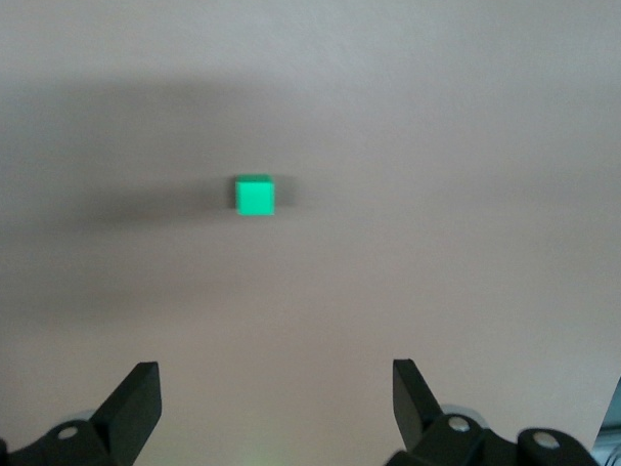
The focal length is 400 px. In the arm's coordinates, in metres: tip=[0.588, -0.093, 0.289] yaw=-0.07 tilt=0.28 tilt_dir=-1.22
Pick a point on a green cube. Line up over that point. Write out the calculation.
Green cube: pixel (256, 192)
Spot straight below the gripper: (260, 186)
Error right in the image ≈ -0.004 m
Error up in the image ≈ -0.005 m
Image right, in the arm's axes = (cos(yaw), sin(yaw)) = (cos(-0.07), sin(-0.07)) = (0.998, -0.070)
Image up, in the arm's axes = (-sin(yaw), cos(yaw)) = (0.070, 0.998)
Move = error right × image right + error up × image up = -0.004 × (0.998, -0.070) + (-0.005) × (0.070, 0.998) = (-0.004, -0.005) m
New position = tip + move = (0.588, -0.093) + (-0.004, -0.005) = (0.584, -0.098) m
Distance to move = √((-0.004)² + (-0.005)²) = 0.006 m
Already lined up (within 0.02 m)? 0.006 < 0.02, so yes
